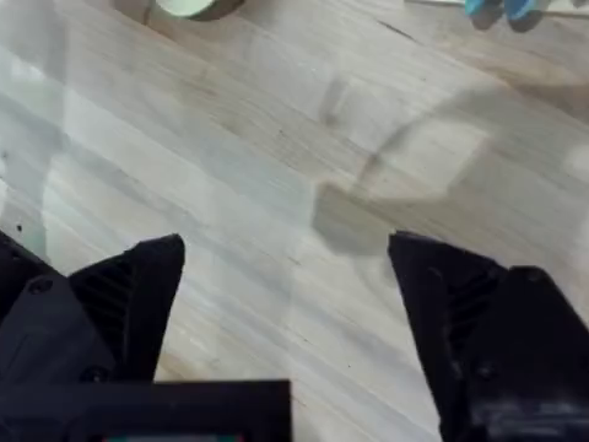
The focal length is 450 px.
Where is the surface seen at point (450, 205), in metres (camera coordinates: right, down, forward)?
(0.125, -0.012, 0.362)

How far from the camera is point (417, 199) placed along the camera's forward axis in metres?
0.368

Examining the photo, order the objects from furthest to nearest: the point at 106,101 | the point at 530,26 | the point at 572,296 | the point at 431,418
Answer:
the point at 106,101 → the point at 431,418 → the point at 572,296 → the point at 530,26

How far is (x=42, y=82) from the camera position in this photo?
45.8 centimetres

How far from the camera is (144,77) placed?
421mm

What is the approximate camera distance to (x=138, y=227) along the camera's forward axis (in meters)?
0.459

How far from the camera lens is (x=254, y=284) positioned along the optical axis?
16.94 inches

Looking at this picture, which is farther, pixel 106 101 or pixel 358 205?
pixel 106 101

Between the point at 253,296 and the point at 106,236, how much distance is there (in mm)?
175

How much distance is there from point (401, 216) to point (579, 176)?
130mm

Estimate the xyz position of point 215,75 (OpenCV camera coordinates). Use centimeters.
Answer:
(-7.1, -13.1, 39.9)

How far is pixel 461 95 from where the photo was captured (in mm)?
342

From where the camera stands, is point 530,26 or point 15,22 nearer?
point 530,26

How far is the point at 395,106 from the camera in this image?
358 millimetres

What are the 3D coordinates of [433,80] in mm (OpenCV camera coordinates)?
(107, -108, 346)

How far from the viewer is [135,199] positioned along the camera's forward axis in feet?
1.485

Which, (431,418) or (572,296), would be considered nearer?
(572,296)

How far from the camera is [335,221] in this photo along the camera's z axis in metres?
0.393

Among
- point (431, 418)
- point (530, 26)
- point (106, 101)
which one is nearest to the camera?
point (530, 26)

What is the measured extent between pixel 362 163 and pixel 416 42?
0.102 metres

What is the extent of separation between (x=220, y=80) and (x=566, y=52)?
269 millimetres

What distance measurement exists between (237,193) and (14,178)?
27.4 centimetres

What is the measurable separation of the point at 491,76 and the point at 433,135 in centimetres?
5.8
